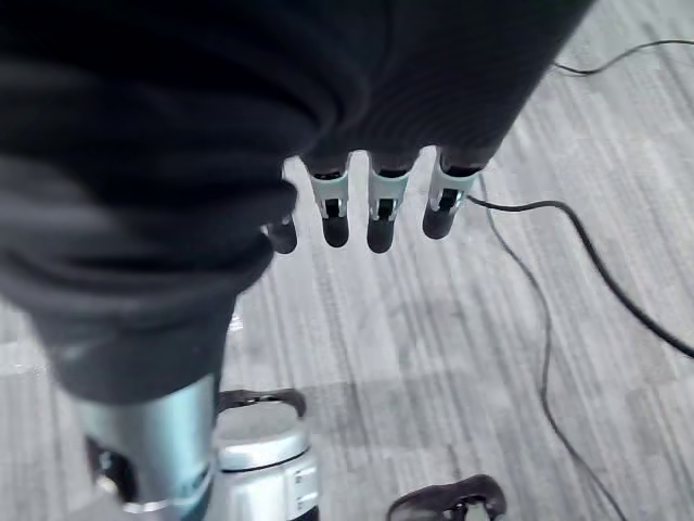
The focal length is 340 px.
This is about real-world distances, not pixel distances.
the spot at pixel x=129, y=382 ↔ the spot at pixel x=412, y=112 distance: 4 in
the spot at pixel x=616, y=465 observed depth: 25 in
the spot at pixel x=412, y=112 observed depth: 3 in
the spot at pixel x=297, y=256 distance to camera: 26 in
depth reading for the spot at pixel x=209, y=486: 8 in
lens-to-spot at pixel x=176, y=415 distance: 5 in
